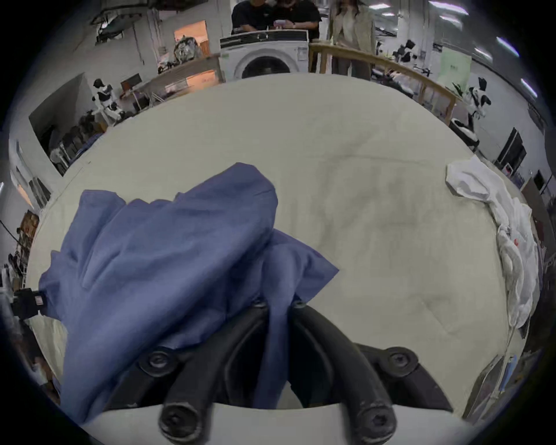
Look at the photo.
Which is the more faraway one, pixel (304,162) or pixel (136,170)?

Pixel (136,170)

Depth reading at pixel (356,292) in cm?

10.6 cm

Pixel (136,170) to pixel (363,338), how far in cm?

36.9 cm

